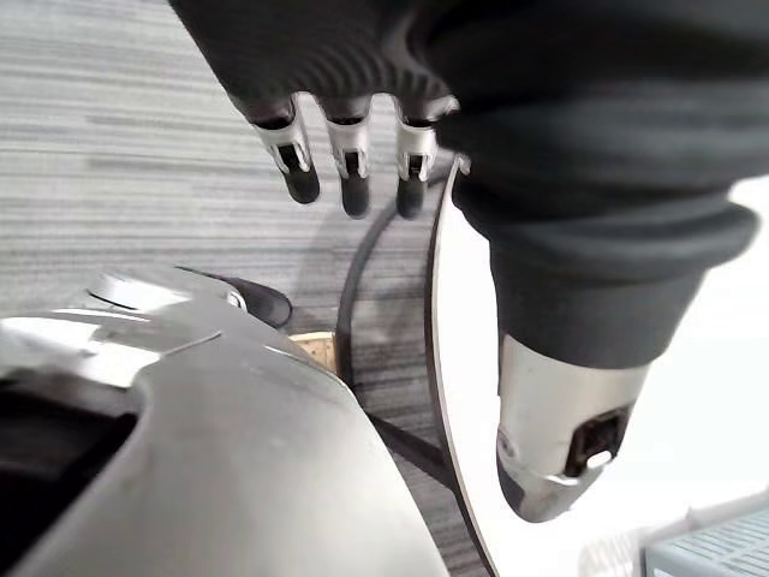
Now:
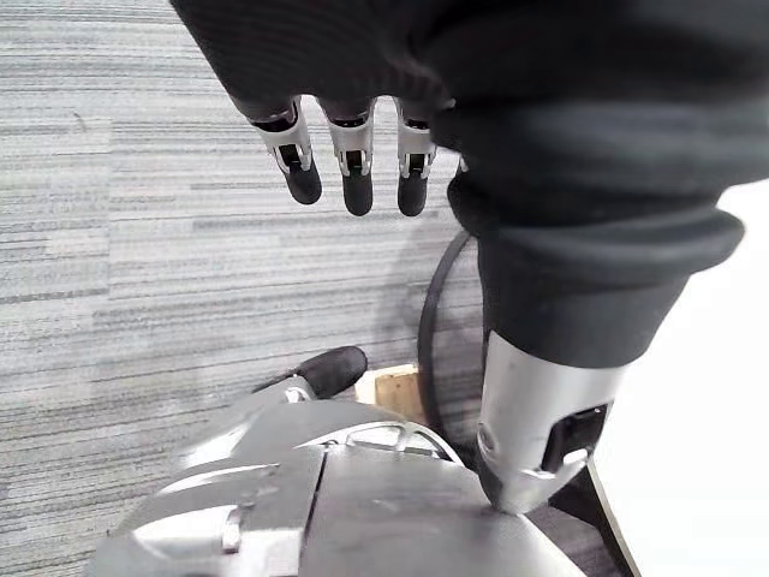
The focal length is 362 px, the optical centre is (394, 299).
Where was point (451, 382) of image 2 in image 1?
[368, 352]
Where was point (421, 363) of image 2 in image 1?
[339, 330]
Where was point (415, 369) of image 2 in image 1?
[332, 336]
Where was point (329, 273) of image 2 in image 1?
[246, 230]
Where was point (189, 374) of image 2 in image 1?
hidden
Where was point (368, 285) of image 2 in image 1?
[289, 247]
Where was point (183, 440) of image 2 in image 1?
hidden
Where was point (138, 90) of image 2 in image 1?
[34, 3]
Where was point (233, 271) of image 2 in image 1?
[134, 218]
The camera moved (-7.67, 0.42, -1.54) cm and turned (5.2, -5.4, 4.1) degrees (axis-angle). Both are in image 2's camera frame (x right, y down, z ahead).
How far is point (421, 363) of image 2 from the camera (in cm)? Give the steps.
Same point in image 1: (339, 330)
Lens distortion: small
Corrected for the turn = (339, 330) rotated by (-5.2, 5.4, -4.1) degrees = (377, 366)
Parallax in x = 377 - 421 = -44 px
Pixels from centre = 377 - 394 = -17 px
Depth = (focal length × move right - pixels from centre × move ahead) / parallax = (362 × (-7.67) - (-17) × (-1.54)) / (-44) = (-2776.54 - 26.18) / (-44) = -2802.72 / (-44) = 63.7 cm
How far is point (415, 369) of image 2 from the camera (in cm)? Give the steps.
Same point in image 1: (332, 336)
Lens distortion: small
Corrected for the turn = (332, 336) rotated by (-5.2, 5.4, -4.1) degrees = (370, 372)
Parallax in x = 370 - 415 = -45 px
Pixels from centre = 370 - 394 = -24 px
Depth = (focal length × move right - pixels from centre × move ahead) / parallax = (362 × (-7.67) - (-24) × (-1.54)) / (-45) = (-2776.54 - 36.96) / (-45) = -2813.5 / (-45) = 62.5 cm
